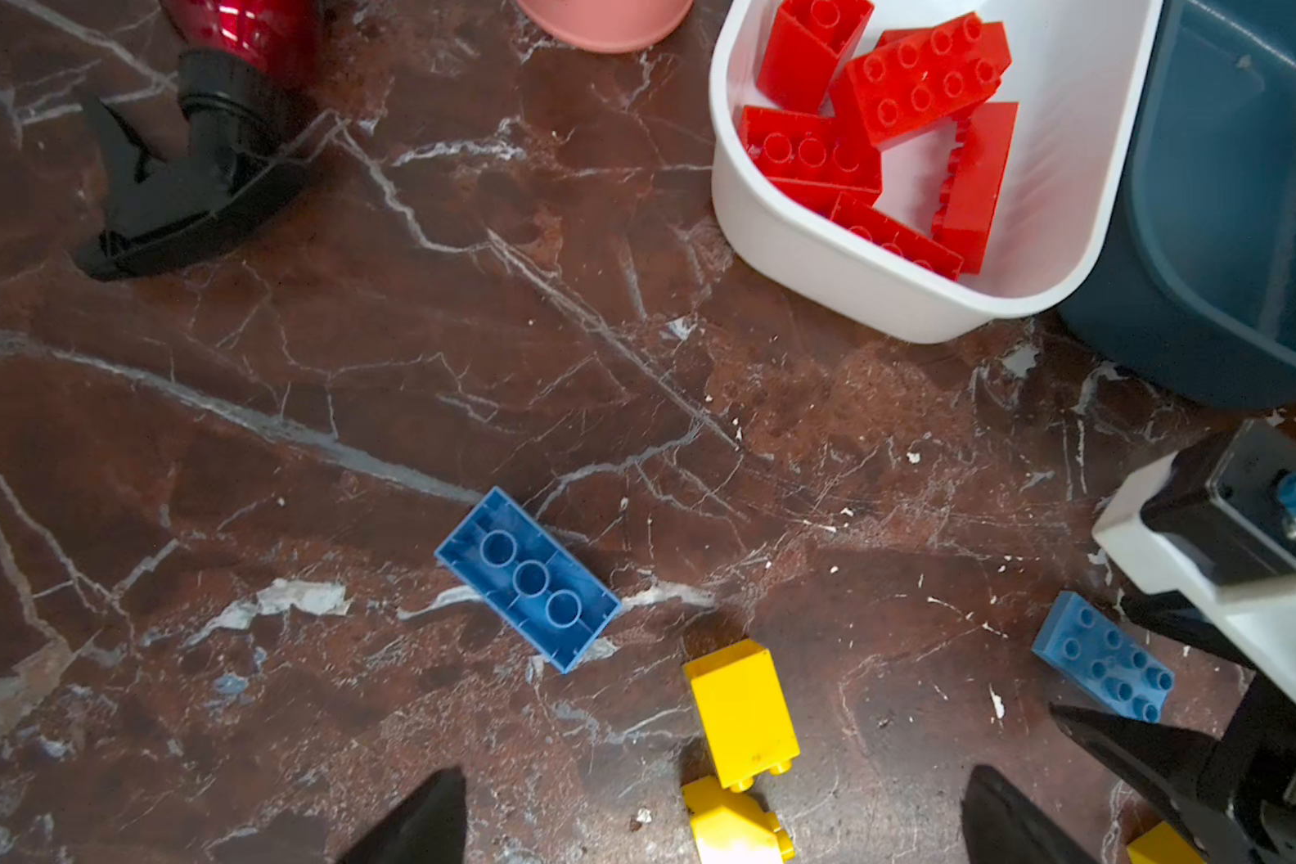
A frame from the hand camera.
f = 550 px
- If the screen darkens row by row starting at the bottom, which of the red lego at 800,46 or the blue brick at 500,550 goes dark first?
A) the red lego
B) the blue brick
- B
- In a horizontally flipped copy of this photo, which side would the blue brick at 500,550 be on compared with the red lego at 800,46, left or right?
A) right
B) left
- A
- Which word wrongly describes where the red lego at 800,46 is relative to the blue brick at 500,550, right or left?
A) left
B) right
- A
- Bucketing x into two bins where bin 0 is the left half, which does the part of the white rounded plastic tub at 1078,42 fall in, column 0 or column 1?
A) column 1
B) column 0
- A
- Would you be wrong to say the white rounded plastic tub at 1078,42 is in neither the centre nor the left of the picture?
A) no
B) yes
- A
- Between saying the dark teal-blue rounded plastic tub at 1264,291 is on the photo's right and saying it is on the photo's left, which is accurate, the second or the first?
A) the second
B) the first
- B
